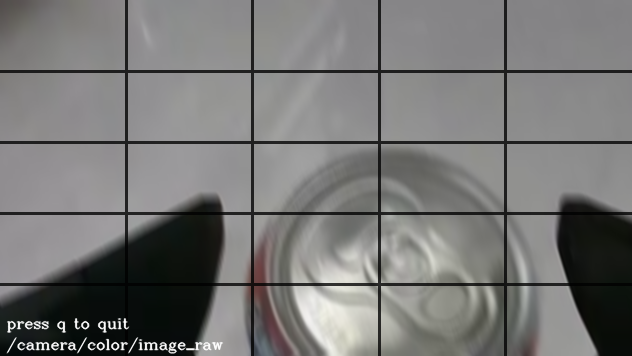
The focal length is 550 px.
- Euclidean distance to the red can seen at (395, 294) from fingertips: 1.4 centimeters
